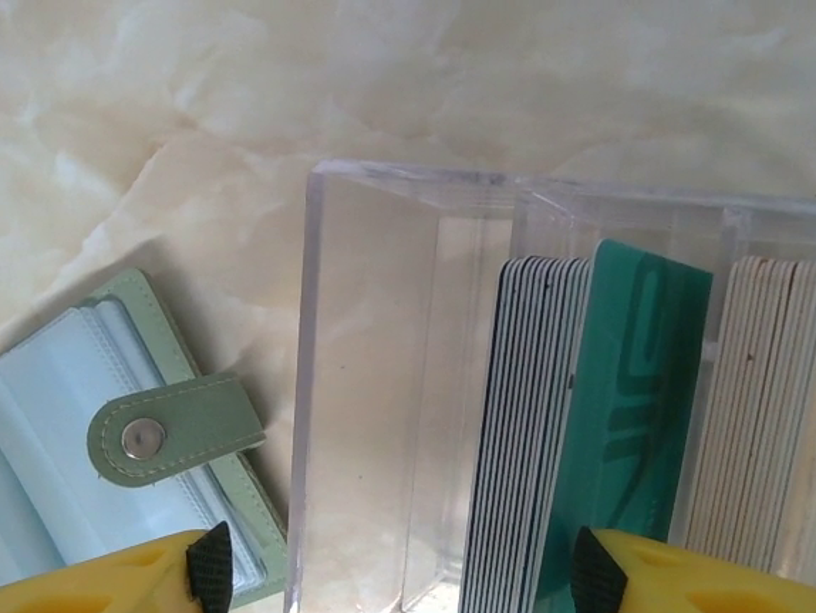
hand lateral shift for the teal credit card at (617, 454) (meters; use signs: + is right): +0.039
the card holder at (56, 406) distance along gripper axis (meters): 0.088
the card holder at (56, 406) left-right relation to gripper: left
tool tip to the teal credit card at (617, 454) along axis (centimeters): 1.2
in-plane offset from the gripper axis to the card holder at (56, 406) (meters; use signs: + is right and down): [-0.112, +0.025]
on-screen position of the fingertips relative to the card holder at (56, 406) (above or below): below
